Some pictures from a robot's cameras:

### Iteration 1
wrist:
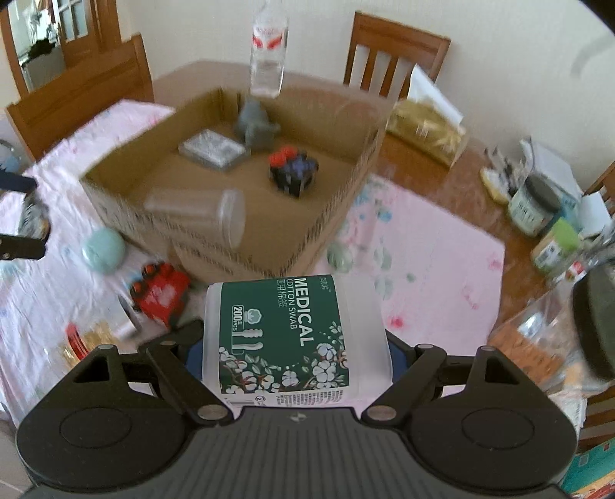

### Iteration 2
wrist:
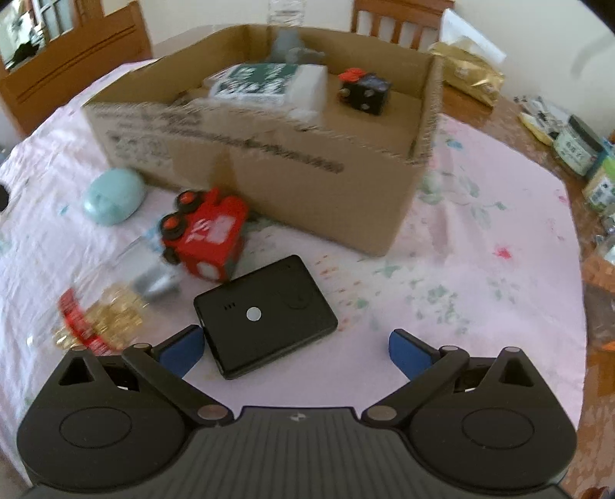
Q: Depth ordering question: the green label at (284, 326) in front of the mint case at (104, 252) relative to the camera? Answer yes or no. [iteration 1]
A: Yes.
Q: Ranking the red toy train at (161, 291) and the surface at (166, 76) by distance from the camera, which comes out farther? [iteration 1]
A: surface at (166, 76)
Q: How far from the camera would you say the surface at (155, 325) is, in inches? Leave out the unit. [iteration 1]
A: 9.3
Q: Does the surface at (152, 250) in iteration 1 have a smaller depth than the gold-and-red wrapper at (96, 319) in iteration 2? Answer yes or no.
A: No.
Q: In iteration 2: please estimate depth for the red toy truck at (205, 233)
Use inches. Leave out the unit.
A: 6.0
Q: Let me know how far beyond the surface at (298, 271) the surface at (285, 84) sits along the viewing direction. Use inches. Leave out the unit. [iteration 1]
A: 12.5
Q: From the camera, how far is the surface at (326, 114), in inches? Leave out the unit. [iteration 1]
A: 12.9
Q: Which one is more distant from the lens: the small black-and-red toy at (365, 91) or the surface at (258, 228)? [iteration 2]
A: small black-and-red toy at (365, 91)
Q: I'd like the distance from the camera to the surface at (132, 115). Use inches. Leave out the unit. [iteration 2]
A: 5.7
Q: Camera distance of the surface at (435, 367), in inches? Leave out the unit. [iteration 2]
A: 2.9
